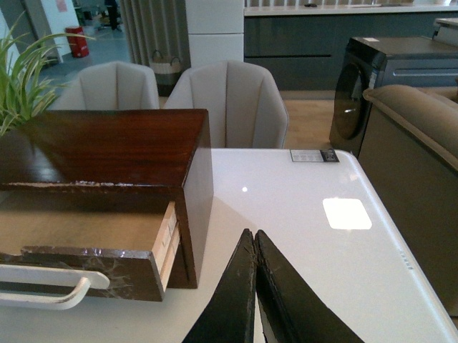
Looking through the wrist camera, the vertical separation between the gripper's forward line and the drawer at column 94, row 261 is six inches down.
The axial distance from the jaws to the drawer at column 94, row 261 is five inches.
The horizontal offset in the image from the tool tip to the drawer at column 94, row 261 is six inches to the left.
